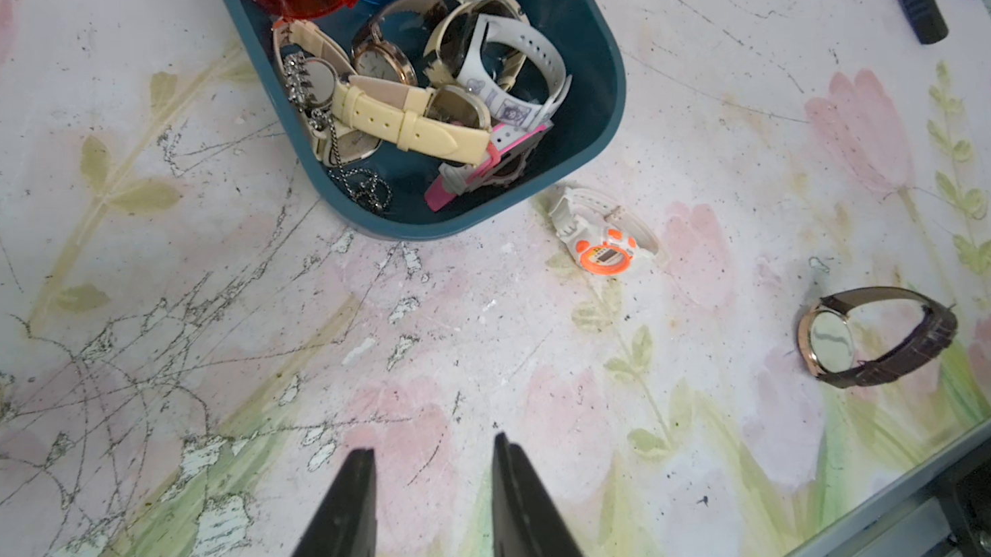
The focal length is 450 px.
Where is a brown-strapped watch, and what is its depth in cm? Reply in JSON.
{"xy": [824, 335], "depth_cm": 30.5}
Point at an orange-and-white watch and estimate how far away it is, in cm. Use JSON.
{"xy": [603, 234], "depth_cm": 24.3}
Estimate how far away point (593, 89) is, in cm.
23.1
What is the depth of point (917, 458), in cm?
30.4
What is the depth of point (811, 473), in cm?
27.9
